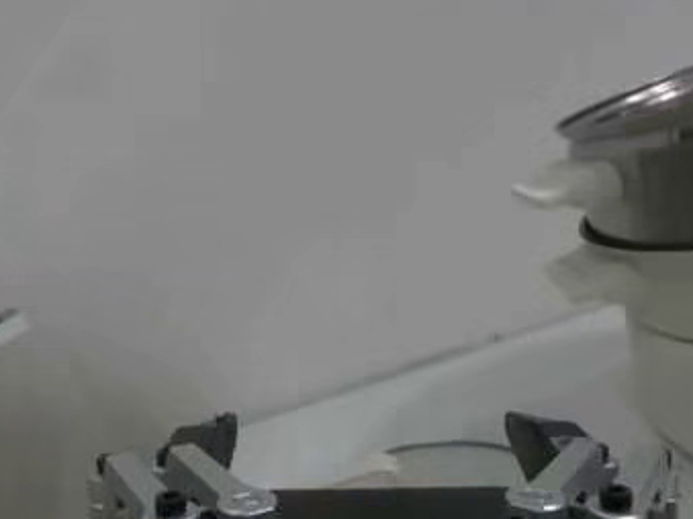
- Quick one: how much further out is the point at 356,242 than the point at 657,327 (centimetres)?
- roughly 34.3 cm
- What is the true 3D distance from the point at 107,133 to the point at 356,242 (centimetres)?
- roughly 29.6 cm
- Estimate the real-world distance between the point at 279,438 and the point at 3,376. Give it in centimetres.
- roughly 35.9 cm
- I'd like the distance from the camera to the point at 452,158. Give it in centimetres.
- roughly 70.7 cm
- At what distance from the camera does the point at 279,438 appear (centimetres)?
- roughly 68.4 cm
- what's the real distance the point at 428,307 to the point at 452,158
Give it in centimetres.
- roughly 16.3 cm
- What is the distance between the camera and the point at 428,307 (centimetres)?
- roughly 74.1 cm
